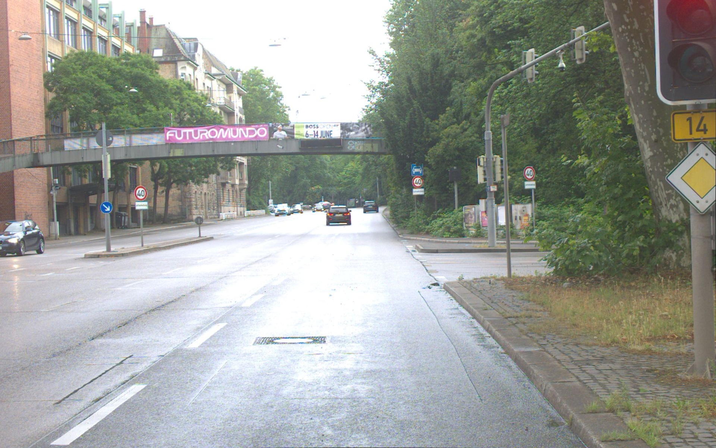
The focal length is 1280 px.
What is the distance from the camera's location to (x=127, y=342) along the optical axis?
15.1 m

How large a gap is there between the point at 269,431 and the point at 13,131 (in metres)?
72.4

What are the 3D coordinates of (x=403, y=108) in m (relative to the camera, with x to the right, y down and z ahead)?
(2.45, -5.61, 65.41)

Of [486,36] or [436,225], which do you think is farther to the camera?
[486,36]

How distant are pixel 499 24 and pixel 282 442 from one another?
6092 centimetres

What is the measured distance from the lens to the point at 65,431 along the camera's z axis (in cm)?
868

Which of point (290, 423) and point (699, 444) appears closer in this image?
point (699, 444)

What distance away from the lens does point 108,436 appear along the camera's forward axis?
859 cm

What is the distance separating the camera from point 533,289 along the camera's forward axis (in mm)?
20667

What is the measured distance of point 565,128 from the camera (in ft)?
223

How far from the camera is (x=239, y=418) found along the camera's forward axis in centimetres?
937

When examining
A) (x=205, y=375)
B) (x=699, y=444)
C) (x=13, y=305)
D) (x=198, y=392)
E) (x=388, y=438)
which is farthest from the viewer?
(x=13, y=305)

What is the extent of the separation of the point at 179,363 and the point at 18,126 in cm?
6838

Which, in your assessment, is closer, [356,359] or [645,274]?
[356,359]

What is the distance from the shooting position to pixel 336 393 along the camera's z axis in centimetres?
1054

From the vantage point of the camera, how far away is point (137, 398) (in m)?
10.3

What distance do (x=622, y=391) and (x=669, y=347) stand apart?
2.80 meters

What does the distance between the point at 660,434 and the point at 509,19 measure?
51.4 m

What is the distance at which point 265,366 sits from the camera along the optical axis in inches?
494

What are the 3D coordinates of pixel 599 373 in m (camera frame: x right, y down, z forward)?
(2.02, 1.27, 10.61)

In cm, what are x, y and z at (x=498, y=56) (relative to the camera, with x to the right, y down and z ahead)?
(823, -930, 7357)

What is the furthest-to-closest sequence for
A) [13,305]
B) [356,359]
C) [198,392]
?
[13,305]
[356,359]
[198,392]

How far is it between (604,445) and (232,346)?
6.97m
